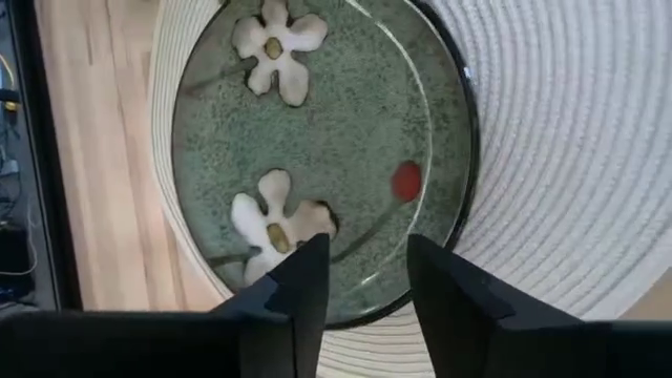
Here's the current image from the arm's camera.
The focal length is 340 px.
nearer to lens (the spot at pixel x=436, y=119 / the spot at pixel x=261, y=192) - The spot at pixel x=436, y=119
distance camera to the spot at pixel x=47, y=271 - 399 mm
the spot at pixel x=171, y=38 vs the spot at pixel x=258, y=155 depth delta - 56 mm
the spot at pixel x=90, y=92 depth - 367 mm
